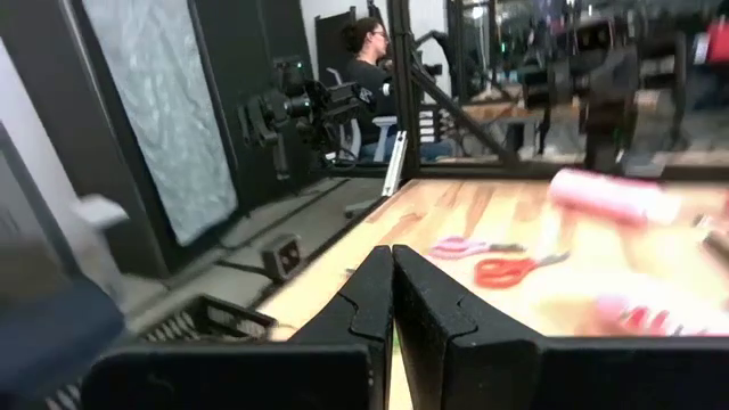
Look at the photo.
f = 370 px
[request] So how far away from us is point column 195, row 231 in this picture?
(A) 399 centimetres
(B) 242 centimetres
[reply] B
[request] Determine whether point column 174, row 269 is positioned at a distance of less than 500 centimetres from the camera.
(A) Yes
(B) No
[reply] A
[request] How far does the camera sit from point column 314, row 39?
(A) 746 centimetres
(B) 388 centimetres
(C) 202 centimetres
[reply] B
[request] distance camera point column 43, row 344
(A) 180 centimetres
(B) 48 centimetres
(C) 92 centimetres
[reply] C
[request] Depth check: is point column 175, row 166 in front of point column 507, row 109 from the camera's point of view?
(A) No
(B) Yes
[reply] A
